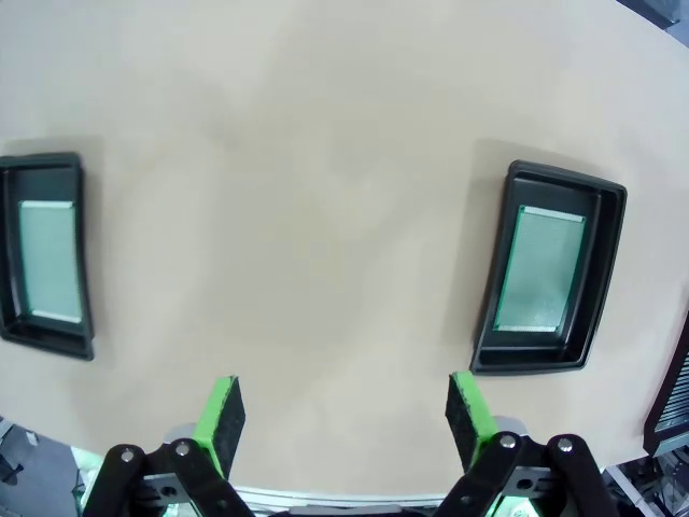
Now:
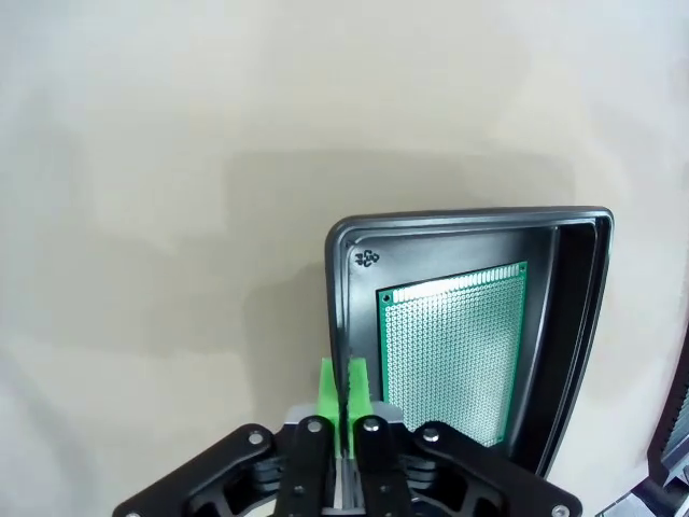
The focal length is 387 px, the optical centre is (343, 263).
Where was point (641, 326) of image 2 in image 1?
[649, 292]
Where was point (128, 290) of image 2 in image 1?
[393, 156]
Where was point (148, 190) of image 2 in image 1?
[420, 110]
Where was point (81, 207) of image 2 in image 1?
[381, 106]
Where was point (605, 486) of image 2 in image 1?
[609, 436]
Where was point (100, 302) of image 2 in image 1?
[374, 157]
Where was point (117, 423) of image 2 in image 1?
[347, 235]
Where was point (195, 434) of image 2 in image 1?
[393, 253]
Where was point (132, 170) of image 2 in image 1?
[415, 98]
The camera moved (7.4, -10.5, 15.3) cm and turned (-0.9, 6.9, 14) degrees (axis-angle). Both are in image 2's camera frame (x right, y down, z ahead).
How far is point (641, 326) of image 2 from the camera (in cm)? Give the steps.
In image 1: (649, 292)
Lens distortion: too large to triangulate
Depth by eye: about 24.5 cm
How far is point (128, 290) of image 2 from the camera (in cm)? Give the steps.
In image 1: (393, 156)
Lens distortion: too large to triangulate
Depth by eye: about 14.9 cm
